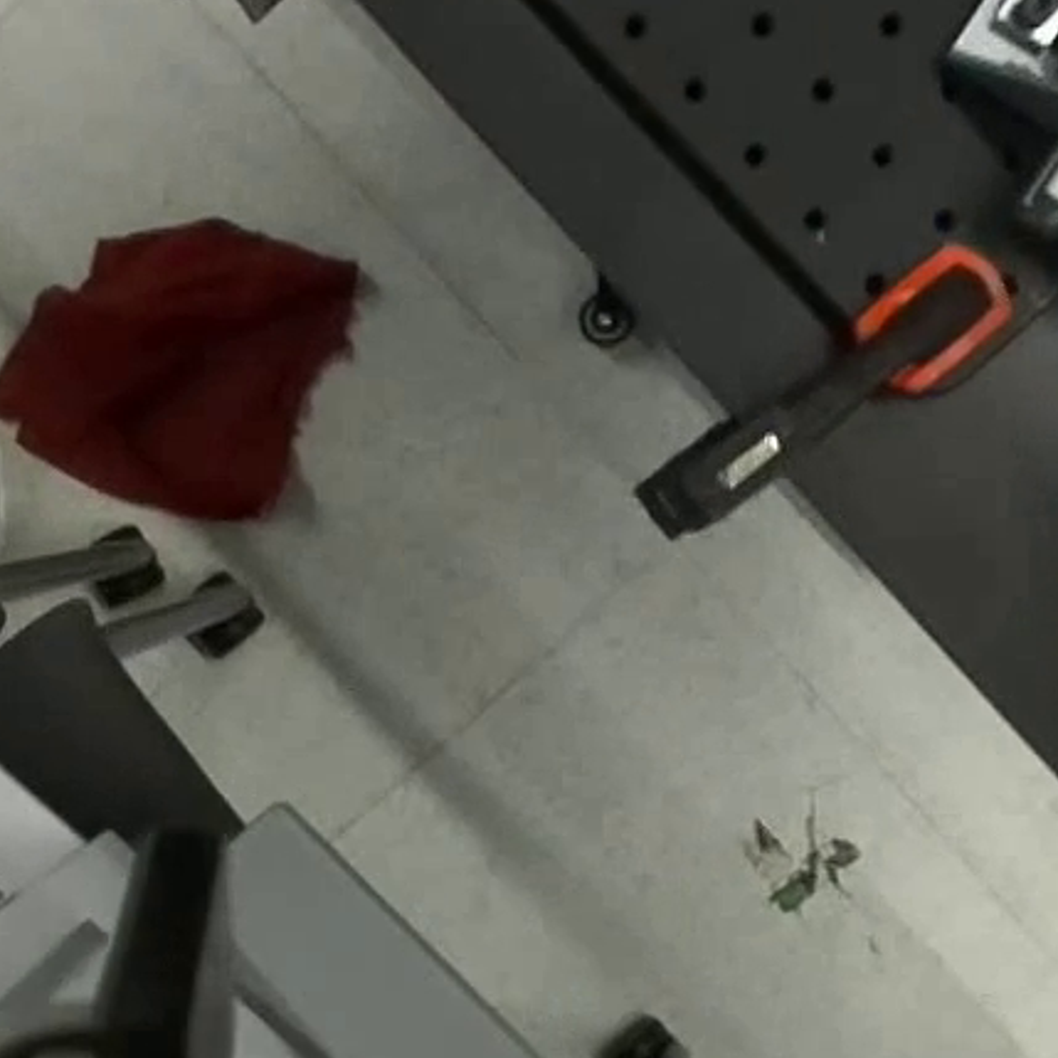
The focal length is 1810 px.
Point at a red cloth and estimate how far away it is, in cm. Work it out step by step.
Position in the image: (168, 358)
Edge pixels: (110, 495), (232, 226)
Size in pixels = √((232 − 110)² + (495 − 226)²) = 295 px
True size ≈ 21.6 cm
Distance = focal length × true size / size in pixels = 1810 × 21.6 / 295 = 132.5 cm
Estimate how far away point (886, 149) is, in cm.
51.9
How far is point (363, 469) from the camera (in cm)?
133.8
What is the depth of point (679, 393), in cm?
129.2
